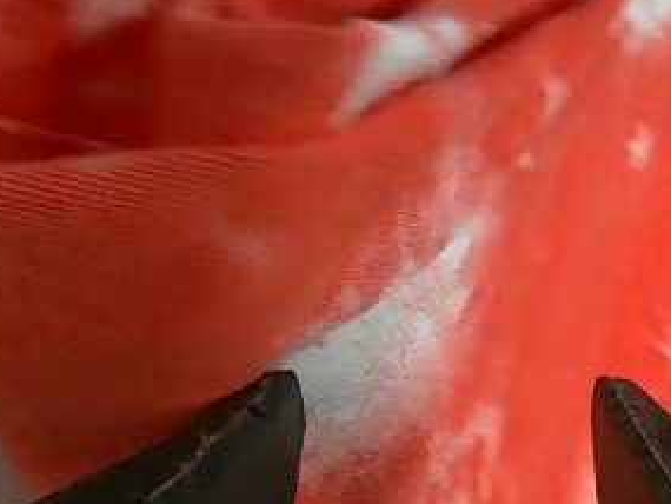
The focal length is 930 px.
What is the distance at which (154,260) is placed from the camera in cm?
12.8

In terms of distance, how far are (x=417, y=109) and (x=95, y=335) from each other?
6.5 cm

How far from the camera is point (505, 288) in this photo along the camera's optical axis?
0.20m

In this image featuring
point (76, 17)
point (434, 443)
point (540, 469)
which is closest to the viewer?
point (76, 17)

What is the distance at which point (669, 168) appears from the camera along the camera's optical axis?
30.0cm

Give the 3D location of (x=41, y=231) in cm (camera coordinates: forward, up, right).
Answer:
(12.3, 0.2, -3.6)

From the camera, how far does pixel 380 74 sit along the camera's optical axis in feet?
0.50

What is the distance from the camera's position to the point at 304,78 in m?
0.14

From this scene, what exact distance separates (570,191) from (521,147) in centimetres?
4.1

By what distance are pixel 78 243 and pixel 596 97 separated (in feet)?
0.48

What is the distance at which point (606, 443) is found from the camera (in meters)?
0.12

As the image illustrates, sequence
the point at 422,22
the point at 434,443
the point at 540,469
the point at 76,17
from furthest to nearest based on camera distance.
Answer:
the point at 540,469, the point at 434,443, the point at 422,22, the point at 76,17

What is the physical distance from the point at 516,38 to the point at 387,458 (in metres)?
0.09

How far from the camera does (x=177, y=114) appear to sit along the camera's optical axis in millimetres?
140

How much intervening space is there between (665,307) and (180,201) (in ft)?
0.69

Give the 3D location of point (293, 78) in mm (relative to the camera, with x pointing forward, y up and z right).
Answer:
(140, 25, -6)

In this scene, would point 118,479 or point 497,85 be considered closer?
point 118,479

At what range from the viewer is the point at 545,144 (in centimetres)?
20.7

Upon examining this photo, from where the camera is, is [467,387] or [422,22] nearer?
[422,22]

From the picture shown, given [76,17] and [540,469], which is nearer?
[76,17]

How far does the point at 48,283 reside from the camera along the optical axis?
0.416ft

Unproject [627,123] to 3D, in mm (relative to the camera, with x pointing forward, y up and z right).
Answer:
(252, 36, 82)
